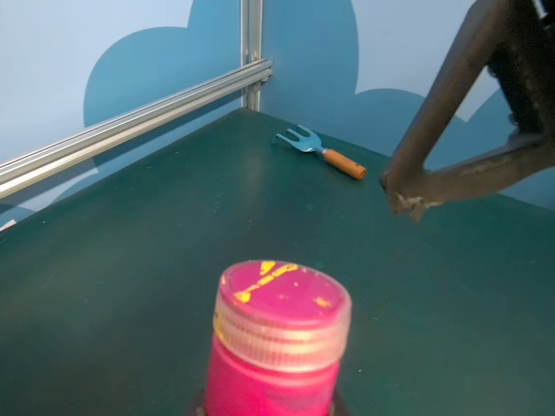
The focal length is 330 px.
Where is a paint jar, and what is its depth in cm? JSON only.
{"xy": [281, 322], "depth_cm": 7.2}
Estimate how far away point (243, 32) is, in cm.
68.7
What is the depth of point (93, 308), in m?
0.356
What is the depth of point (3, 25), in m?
0.382
